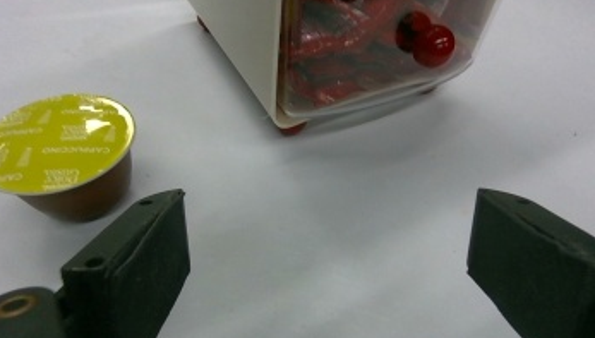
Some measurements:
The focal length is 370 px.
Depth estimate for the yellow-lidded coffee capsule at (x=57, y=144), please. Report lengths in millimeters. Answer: In this image, the depth of the yellow-lidded coffee capsule at (x=57, y=144) is roughly 132 millimeters.
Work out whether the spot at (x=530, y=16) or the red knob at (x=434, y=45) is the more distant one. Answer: In this photo, of the spot at (x=530, y=16) and the red knob at (x=434, y=45), the more distant one is the spot at (x=530, y=16).
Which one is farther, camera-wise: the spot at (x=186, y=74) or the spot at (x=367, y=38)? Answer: Looking at the spot at (x=186, y=74) and the spot at (x=367, y=38), the one further back is the spot at (x=186, y=74).
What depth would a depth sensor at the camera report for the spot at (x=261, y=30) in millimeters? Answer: From where the picture was taken, the spot at (x=261, y=30) is about 152 millimeters away.
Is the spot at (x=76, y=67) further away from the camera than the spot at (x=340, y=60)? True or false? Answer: True
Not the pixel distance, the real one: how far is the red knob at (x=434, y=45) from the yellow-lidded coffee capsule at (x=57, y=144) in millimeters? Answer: The direct distance between the red knob at (x=434, y=45) and the yellow-lidded coffee capsule at (x=57, y=144) works out to 148 millimeters.
